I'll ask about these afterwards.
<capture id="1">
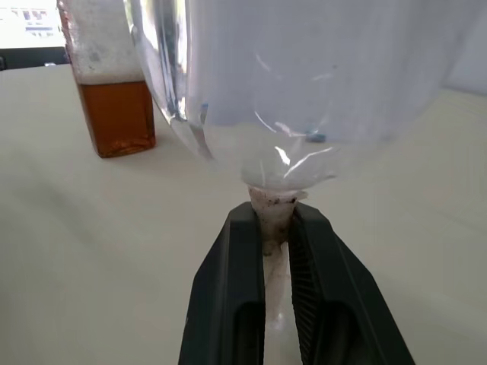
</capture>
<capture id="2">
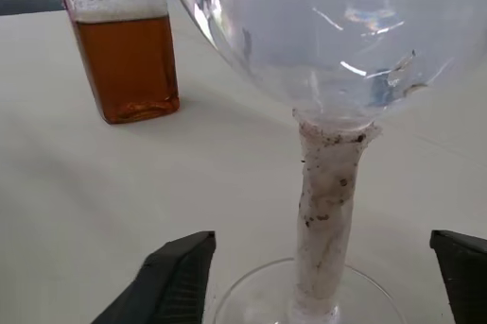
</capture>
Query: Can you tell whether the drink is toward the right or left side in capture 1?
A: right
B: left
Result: B
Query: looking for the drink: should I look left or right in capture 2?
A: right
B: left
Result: B
